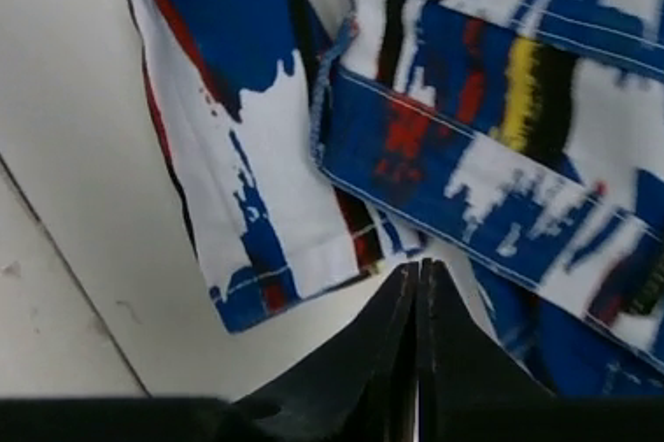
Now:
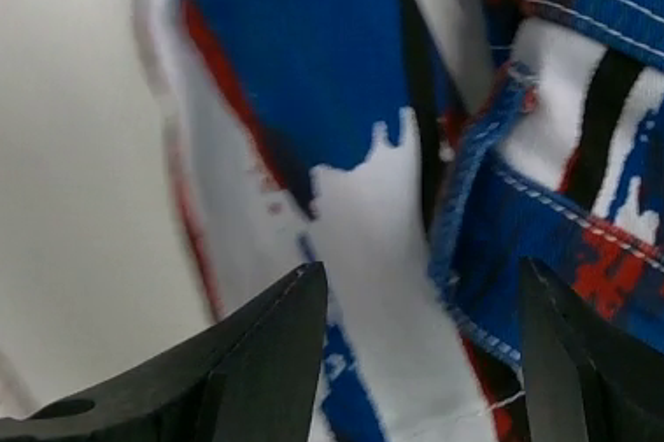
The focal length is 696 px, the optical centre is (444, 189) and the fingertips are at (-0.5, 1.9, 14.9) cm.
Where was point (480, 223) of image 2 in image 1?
[333, 108]
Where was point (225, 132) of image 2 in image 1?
[182, 67]
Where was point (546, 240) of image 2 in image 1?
[370, 110]
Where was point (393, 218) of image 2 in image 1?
[289, 118]
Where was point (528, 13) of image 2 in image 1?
out of view
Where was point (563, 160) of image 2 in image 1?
[375, 60]
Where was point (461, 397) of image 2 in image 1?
[333, 231]
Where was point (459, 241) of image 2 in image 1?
[322, 121]
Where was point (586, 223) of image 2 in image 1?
[390, 97]
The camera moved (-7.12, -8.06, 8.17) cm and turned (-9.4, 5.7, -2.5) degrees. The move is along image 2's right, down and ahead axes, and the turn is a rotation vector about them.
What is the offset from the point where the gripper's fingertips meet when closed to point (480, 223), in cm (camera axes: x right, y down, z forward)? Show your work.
Same point in image 1: (333, 108)
Lens distortion: small
Without the rotation = (333, 108) rotated by (9.4, -5.7, 2.5) degrees = (262, -21)
Shift in y = -21 - 223 = -244 px
Pixels from centre = -21 - 189 = -210 px
Depth = (focal length · move down - pixels from centre · move ahead) / shift = (696 · (-8.06) - (-210) · 8.17) / (-244) = (-5609.76 - (-1715.7)) / (-244) = -3894.06 / (-244) = 16.0 cm
Right of the camera = (x - centre x) · depth / focal length = (480 - 444) · 16.0 / 696 = 0.8 cm
Down from the camera = (y - centre y) · depth / focal length = (223 - 189) · 16.0 / 696 = 0.8 cm
Offset = (right, down, depth) - fingertips = (0.8, 0.8, 16.0) - (-0.5, 1.9, 14.9) = (1.3, -1.1, 1.1) cm
Between the fingers? maybe
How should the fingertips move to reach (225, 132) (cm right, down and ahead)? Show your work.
Same point in image 1: (182, 67)
Lens distortion: small
Without the rotation = (182, 67) rotated by (9.4, -5.7, 2.5) degrees = (94, -78)
Shift in y = -78 - 132 = -210 px
Pixels from centre = -78 - 189 = -267 px
Depth = (focal length · move down - pixels from centre · move ahead) / shift = (696 · (-8.06) - (-267) · 8.17) / (-210) = (-5609.76 - (-2181.39)) / (-210) = -3428.37 / (-210) = 16.3 cm
Right of the camera = (x - centre x) · depth / focal length = (225 - 444) · 16.3 / 696 = -5.1 cm
Down from the camera = (y - centre y) · depth / focal length = (132 - 189) · 16.3 / 696 = -1.3 cm
Offset = (right, down, depth) - fingertips = (-5.1, -1.3, 16.3) - (-0.5, 1.9, 14.9) = (-4.6, -3.2, 1.4) cm
Between the fingers? no
